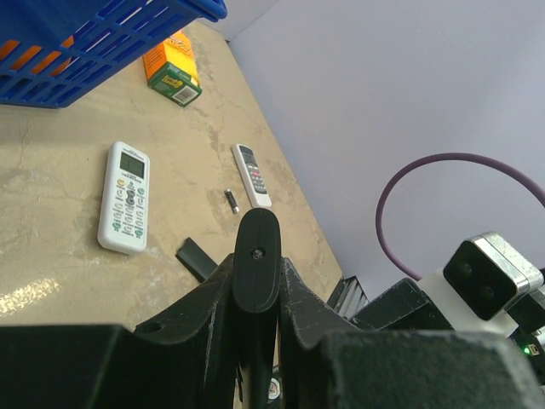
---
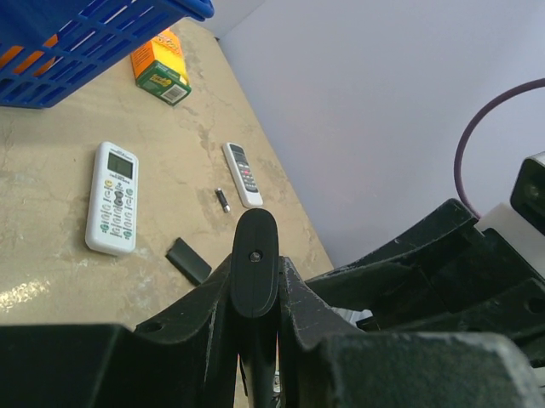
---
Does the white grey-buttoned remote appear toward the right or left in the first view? left
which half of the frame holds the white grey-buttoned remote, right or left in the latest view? left
